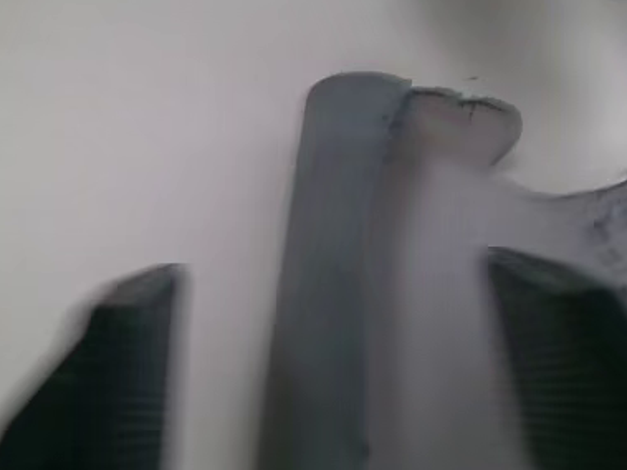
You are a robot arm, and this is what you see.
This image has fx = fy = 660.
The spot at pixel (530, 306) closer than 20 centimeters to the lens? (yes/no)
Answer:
Yes.
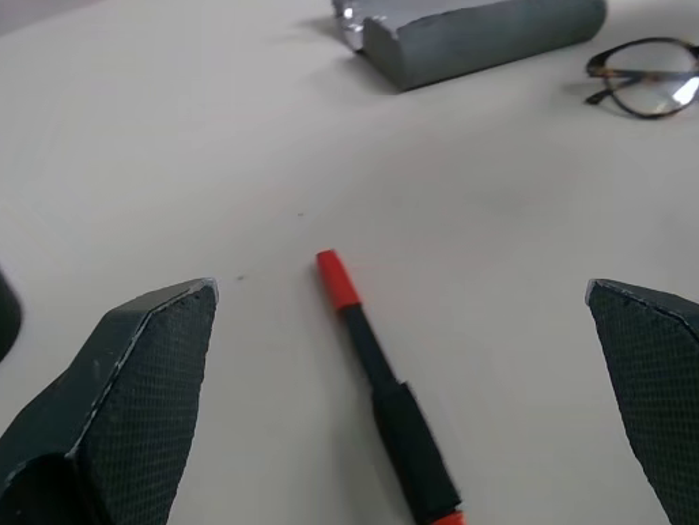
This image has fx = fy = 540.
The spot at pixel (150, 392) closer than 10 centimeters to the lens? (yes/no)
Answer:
Yes.
